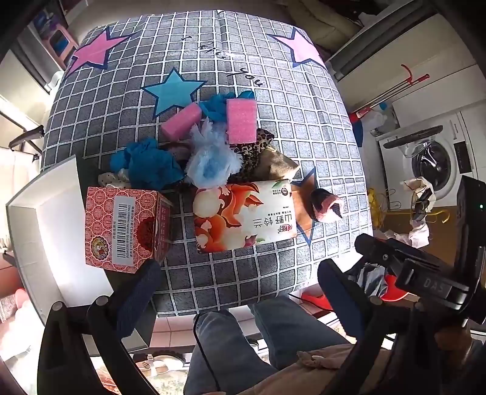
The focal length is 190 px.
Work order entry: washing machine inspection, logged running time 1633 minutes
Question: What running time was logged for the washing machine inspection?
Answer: The logged running time was 1633 minutes.

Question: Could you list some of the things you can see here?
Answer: Star shapes, pink blocks, blue cloths, a patterned box, an orange-and-white pack, a white bin, a washing machine

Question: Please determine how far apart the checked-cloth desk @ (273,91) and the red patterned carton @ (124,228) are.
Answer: 39.2 centimeters

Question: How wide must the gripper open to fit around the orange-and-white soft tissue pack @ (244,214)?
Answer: 8.7 centimeters

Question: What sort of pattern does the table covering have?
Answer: It has a grey checked pattern with light lines forming squares.

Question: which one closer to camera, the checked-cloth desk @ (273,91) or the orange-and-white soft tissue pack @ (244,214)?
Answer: the orange-and-white soft tissue pack

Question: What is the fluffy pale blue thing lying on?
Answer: It is lying on the table, among a pile of other small items.

